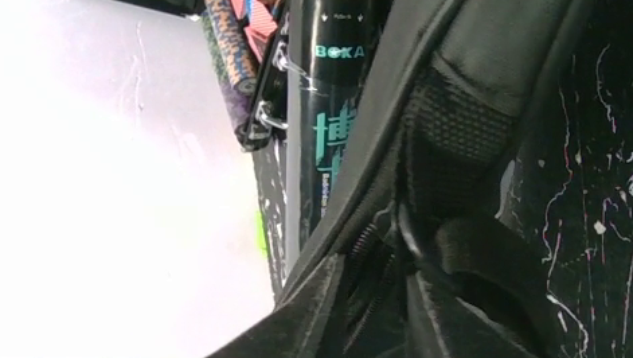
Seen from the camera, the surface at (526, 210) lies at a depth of 0.32 m.
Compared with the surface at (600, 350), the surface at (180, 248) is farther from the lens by 0.57 m.
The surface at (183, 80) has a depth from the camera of 0.84 m.
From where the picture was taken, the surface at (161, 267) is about 0.84 m away.
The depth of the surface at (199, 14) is 0.79 m.
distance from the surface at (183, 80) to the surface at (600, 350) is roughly 0.69 m
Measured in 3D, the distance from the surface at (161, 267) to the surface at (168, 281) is 0.02 m.
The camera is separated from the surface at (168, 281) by 0.85 m.
